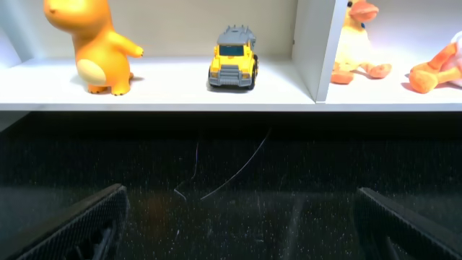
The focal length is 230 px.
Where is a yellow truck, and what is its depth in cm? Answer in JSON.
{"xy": [233, 71], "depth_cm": 30.5}
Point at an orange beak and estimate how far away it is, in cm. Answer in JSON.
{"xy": [364, 11], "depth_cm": 32.4}
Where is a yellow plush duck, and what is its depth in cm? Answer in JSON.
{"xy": [354, 55], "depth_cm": 34.4}
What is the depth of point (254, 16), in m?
0.412
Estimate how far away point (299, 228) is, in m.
0.256
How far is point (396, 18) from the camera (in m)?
0.390
